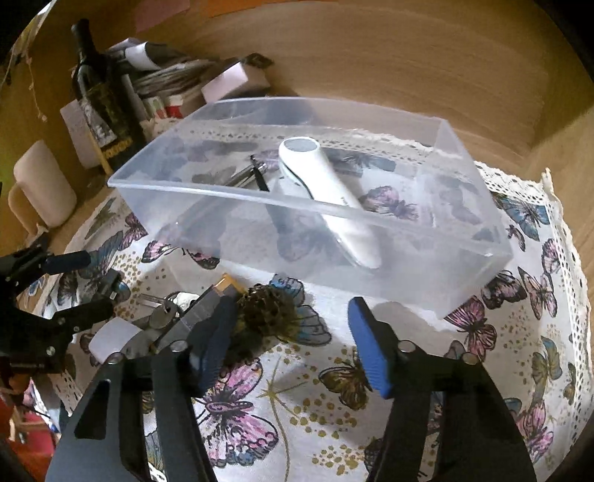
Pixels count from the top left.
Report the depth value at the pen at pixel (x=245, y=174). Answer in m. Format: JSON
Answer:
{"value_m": 0.21}
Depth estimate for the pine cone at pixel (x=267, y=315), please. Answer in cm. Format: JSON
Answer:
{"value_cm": 13}
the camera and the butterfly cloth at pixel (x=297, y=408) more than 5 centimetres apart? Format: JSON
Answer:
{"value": true}
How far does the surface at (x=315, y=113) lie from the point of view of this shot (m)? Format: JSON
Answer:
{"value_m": 0.21}
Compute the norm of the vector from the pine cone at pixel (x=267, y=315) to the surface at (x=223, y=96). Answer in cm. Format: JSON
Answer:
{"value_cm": 28}
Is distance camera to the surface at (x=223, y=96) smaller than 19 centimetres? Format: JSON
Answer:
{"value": false}
